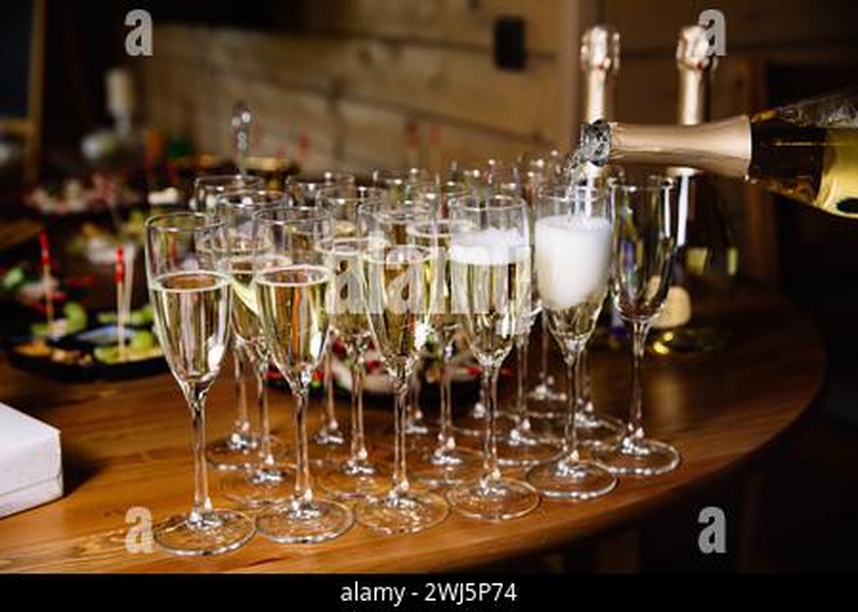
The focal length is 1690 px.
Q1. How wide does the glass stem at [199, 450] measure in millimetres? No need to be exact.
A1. About 8 millimeters.

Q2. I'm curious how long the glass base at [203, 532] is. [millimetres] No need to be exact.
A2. Approximately 66 millimeters.

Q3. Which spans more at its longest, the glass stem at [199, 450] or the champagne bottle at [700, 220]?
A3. The champagne bottle, at its longest.

